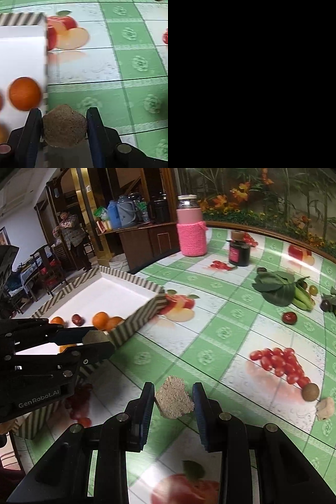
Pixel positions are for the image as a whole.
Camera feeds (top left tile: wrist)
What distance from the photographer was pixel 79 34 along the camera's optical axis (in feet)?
0.770

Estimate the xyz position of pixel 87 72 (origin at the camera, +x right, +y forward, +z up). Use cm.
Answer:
(0.4, 20.5, 1.2)

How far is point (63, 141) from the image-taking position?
0.350 ft

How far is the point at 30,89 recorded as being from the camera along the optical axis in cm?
15.7

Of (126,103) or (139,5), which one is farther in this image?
(139,5)

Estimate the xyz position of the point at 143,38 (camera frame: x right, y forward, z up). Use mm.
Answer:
(80, 236, 58)

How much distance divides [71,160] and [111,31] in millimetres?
168

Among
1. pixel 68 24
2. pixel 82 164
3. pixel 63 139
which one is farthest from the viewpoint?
pixel 68 24

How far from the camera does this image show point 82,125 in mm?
112

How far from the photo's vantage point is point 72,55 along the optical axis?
217mm

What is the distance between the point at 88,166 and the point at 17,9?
9.32 inches

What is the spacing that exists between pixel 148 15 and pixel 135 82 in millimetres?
126

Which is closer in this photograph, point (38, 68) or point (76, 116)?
point (76, 116)

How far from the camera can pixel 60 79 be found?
0.199 m

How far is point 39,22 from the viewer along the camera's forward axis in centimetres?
20.7

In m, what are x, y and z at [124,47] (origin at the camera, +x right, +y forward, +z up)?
(0.051, 0.226, 0.044)

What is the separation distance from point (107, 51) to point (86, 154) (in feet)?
0.398

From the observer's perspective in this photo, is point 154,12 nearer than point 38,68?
No

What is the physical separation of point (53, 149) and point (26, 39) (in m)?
0.134

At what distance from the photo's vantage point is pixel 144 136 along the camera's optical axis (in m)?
0.170

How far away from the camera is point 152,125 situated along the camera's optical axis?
176 mm

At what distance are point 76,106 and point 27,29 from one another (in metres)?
0.109

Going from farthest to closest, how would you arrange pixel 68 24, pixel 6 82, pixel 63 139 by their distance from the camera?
pixel 68 24, pixel 6 82, pixel 63 139
